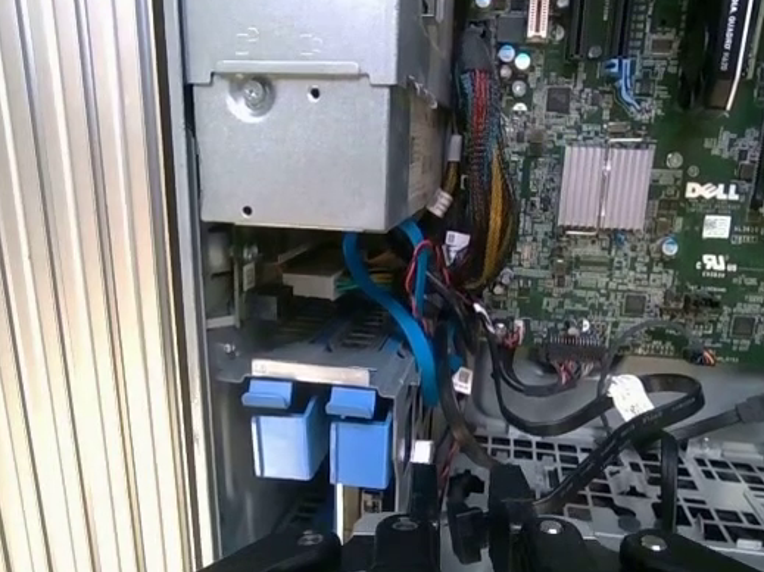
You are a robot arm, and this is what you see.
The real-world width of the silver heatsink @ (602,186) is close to 1.7 in.
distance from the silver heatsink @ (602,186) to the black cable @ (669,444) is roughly 5.2 in
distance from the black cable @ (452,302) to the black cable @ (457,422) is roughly 2.0 in
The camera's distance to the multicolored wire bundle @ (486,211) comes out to 9.4 in.
